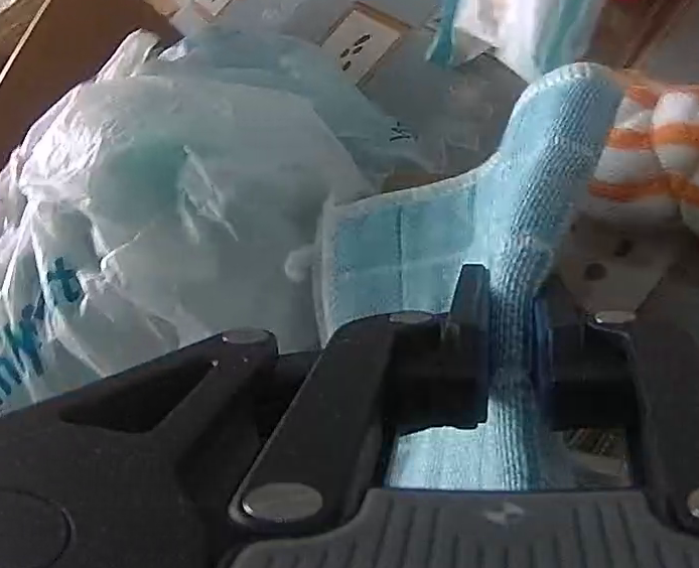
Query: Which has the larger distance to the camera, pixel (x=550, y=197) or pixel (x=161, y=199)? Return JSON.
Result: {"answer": "pixel (x=161, y=199)"}
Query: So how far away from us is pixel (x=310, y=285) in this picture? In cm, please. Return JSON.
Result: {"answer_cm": 27.7}
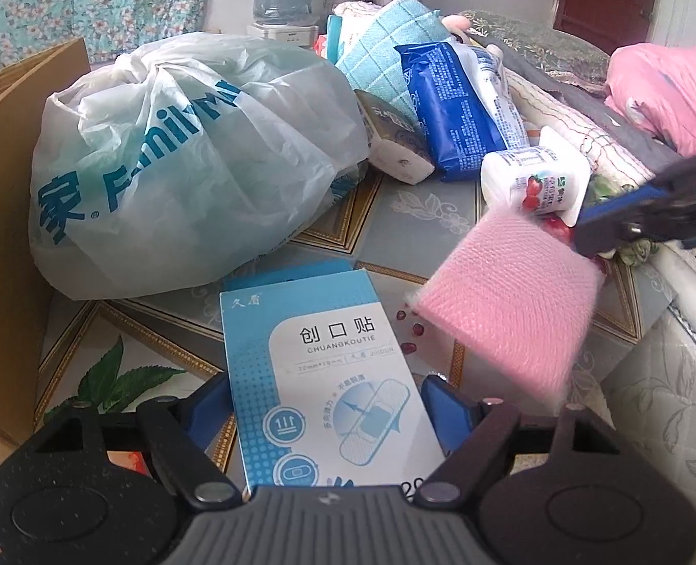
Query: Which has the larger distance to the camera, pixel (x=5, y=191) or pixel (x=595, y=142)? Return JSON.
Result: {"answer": "pixel (x=595, y=142)"}
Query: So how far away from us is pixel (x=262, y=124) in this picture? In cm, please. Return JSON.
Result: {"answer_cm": 17.4}
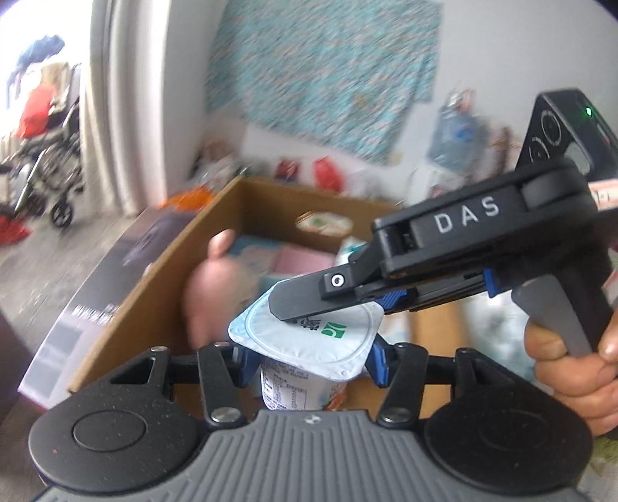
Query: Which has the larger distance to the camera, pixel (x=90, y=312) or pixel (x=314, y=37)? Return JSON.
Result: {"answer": "pixel (x=314, y=37)"}
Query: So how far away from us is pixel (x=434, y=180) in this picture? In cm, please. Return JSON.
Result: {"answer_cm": 160.2}
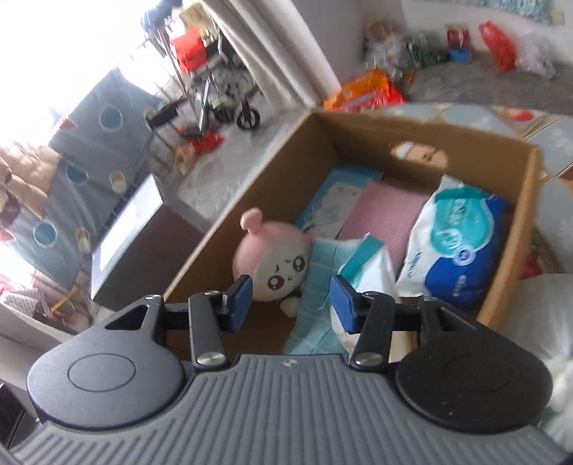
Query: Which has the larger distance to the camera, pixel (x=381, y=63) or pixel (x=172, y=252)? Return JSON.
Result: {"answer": "pixel (x=381, y=63)"}
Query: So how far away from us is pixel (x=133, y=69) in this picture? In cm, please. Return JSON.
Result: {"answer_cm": 173.4}
